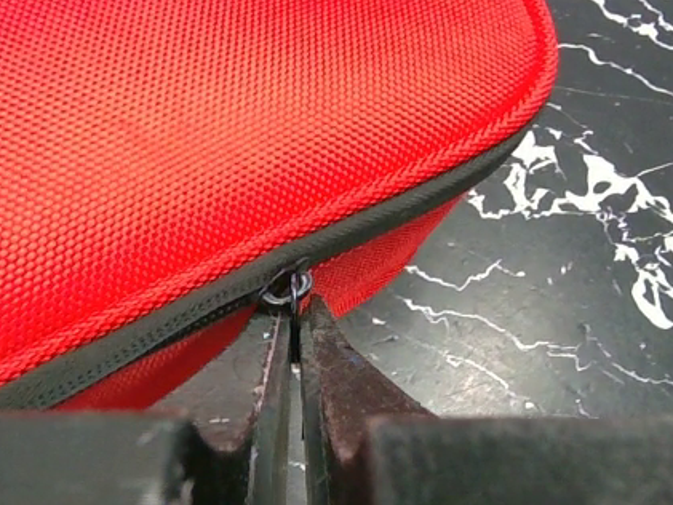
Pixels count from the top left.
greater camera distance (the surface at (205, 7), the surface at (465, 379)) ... The surface at (465, 379).
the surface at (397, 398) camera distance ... 8.9 cm.
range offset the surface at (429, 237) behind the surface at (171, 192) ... 12.1 cm.
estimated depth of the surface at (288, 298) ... 12.9 cm.
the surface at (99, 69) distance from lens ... 12.0 cm.
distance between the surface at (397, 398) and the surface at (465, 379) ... 13.6 cm.
